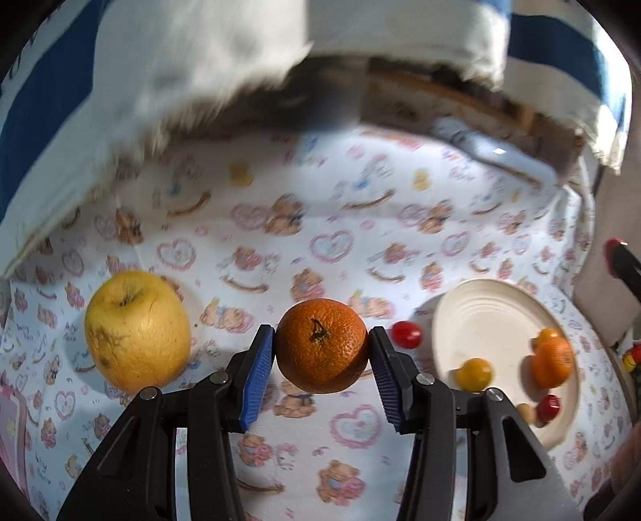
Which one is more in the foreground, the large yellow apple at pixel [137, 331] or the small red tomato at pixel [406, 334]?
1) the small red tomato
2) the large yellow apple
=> 2) the large yellow apple
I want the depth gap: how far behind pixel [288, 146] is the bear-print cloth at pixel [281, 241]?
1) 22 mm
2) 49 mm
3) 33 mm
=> 2) 49 mm
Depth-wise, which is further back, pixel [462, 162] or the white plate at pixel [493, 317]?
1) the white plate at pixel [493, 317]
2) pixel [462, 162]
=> 1) the white plate at pixel [493, 317]
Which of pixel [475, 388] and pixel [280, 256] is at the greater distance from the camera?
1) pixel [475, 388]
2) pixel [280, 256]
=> 2) pixel [280, 256]
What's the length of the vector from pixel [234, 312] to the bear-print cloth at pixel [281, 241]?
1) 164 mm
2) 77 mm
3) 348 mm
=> 2) 77 mm
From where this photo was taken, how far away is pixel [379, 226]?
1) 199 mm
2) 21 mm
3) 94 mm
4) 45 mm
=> 1) 199 mm
